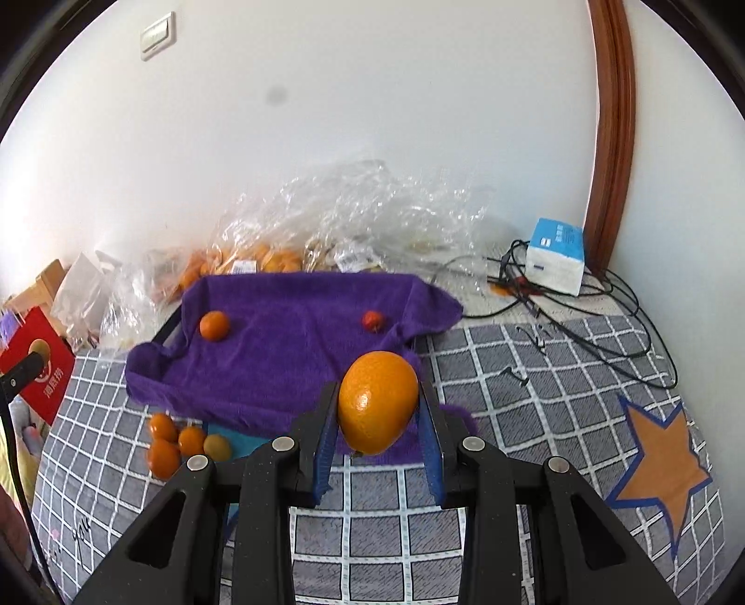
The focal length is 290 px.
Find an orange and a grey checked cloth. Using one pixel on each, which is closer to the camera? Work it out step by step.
Orange: at (378, 391), depth ≈ 10.0 cm
Grey checked cloth: at (376, 541), depth ≈ 16.0 cm
Comparison: 10.0 < 16.0
Closer to the camera: orange
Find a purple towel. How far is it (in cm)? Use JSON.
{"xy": [296, 334], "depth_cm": 32.3}
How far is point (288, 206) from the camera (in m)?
0.41
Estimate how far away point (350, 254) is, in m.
0.38
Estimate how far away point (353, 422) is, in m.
0.10
